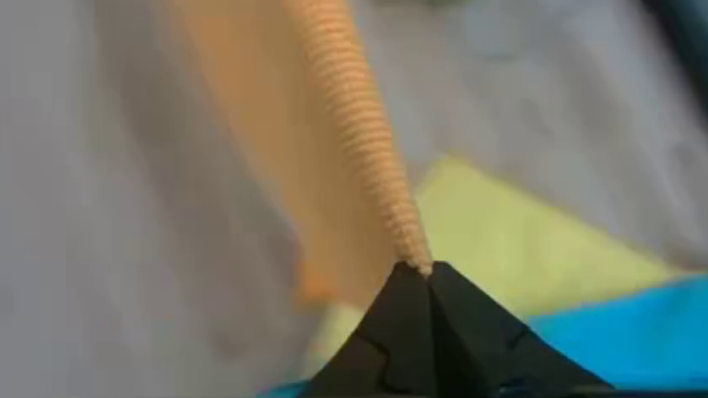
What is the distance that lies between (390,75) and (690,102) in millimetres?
255

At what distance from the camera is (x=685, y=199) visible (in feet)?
1.344

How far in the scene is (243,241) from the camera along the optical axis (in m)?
0.329

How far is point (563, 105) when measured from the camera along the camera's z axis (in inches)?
15.94

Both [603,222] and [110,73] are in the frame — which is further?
[603,222]

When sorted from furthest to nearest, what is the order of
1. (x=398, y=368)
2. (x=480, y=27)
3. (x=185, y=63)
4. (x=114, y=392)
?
(x=480, y=27) > (x=185, y=63) > (x=114, y=392) > (x=398, y=368)

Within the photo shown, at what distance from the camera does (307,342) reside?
323mm

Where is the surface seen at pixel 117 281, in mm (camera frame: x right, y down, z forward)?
(-132, 46, 308)

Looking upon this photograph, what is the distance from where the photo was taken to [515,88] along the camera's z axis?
0.399m

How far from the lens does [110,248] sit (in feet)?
1.023

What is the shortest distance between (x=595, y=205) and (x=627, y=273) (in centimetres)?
5.2

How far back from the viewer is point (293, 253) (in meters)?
0.334

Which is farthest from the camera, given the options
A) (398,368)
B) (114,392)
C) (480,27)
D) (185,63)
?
(480,27)

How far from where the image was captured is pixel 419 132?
0.371 metres

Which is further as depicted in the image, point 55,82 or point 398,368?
point 55,82

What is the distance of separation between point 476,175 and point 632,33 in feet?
0.663

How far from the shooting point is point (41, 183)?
1.022ft

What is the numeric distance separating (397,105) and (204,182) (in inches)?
5.39

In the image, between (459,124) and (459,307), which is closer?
(459,307)

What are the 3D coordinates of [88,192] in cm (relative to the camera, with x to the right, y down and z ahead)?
(-15.2, -0.4, 31.6)

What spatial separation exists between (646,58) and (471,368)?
449 millimetres

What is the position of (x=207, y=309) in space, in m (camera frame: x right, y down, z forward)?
(-0.084, 0.063, 0.315)

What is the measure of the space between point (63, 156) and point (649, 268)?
1.275 ft
